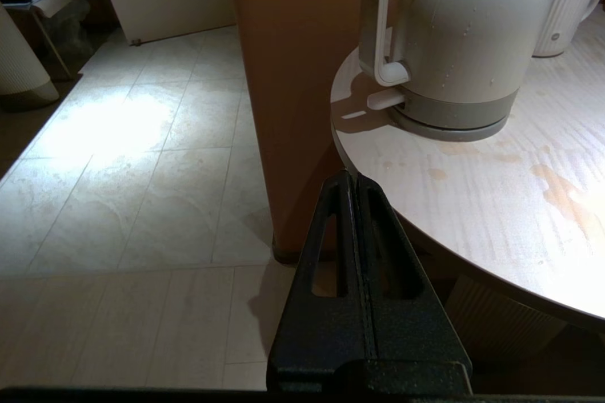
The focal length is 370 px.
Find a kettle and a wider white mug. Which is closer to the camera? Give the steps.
Kettle: at (465, 33), depth ≈ 32.6 cm
Wider white mug: at (559, 33), depth ≈ 50.4 cm
Compare the depths: 32.6 < 50.4
Closer: kettle
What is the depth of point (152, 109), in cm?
177.1
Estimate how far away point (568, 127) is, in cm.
42.0
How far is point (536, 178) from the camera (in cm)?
36.5
